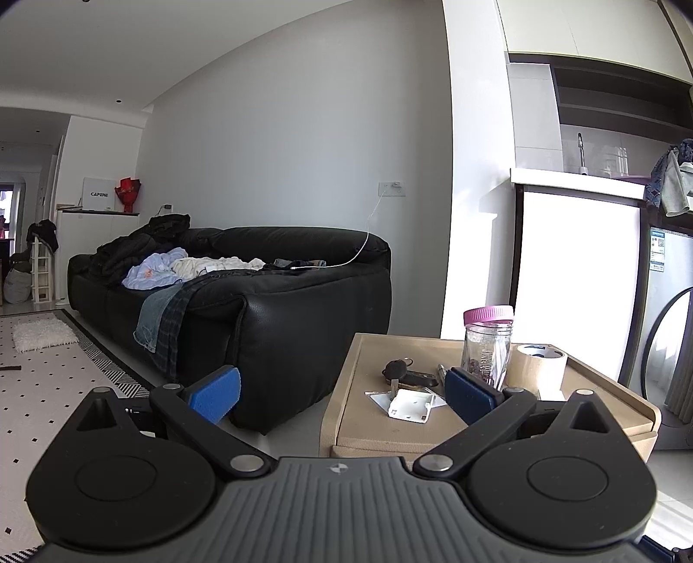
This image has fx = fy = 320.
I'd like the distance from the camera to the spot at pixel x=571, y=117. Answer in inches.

44.5 inches.

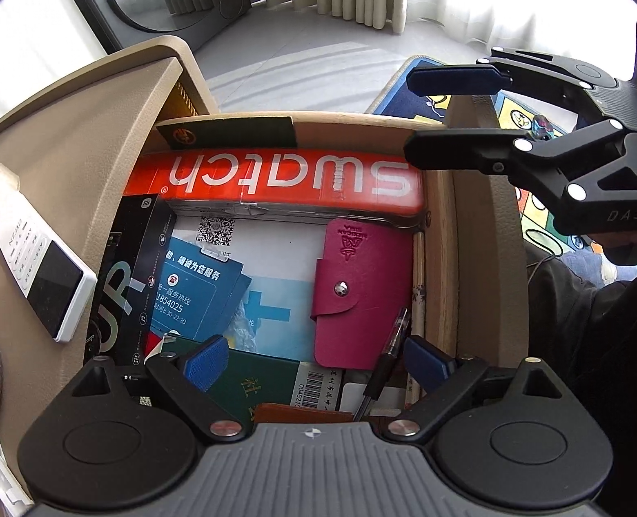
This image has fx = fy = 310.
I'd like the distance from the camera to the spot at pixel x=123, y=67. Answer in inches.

6.6 inches.

